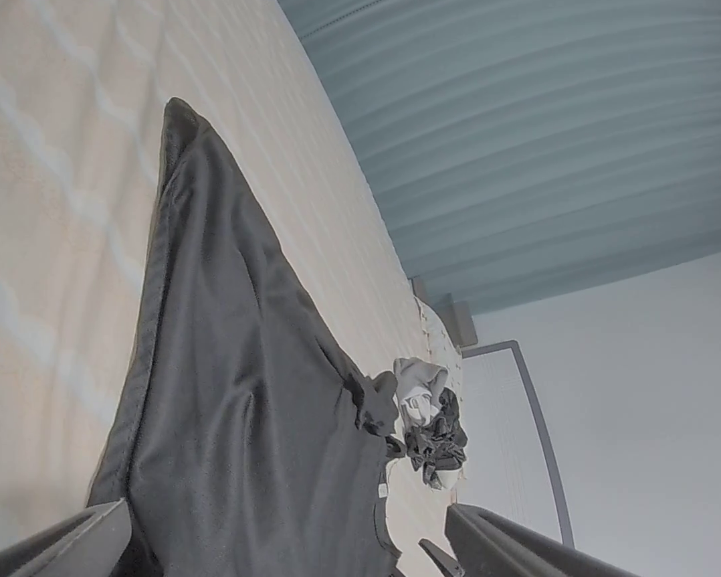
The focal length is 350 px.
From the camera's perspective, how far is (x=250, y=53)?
512mm

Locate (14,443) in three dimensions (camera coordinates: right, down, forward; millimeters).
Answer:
(-132, 57, 82)

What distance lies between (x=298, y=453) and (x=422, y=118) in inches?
61.44

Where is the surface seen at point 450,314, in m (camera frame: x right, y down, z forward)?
(0.528, 0.142, 2.049)

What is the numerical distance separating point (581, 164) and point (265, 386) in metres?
1.901

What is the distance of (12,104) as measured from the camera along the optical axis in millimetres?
114

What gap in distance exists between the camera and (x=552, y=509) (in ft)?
3.633

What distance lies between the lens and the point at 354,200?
0.960 meters

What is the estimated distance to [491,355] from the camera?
1.811 metres

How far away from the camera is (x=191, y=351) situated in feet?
0.638

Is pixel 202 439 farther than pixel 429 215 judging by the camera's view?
No

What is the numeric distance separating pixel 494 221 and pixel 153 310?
1.839 meters

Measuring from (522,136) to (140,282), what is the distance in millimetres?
1762

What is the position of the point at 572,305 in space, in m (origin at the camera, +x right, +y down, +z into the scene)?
(1.240, 0.065, 1.927)

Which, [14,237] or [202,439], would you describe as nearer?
[14,237]

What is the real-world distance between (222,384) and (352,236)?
59.6 centimetres

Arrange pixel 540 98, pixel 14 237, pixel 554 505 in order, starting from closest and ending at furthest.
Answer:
pixel 14 237 < pixel 554 505 < pixel 540 98

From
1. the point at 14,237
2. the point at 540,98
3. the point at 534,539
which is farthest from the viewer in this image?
the point at 540,98

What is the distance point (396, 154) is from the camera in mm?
1609

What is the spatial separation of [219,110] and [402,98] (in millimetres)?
1333

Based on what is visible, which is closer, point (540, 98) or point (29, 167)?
point (29, 167)

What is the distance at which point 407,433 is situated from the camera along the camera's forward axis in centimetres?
75.0

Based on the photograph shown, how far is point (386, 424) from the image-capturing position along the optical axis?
496mm
